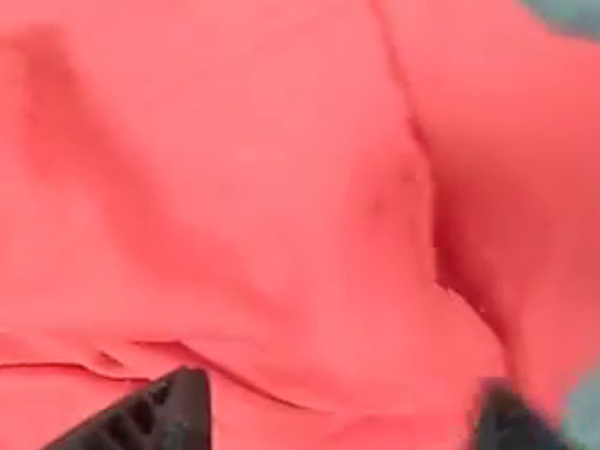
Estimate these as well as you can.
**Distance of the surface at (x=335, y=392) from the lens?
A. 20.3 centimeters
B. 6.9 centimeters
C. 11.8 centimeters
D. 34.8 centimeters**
A

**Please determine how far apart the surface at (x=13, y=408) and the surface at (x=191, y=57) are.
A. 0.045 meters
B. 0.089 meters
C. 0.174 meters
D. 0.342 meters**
B

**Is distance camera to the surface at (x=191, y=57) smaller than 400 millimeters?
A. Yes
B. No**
A

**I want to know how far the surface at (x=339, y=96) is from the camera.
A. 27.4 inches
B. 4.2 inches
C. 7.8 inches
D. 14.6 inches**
C

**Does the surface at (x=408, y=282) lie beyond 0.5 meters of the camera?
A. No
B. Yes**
A

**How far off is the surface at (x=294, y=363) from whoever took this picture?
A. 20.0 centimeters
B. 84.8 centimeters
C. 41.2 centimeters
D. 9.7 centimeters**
A

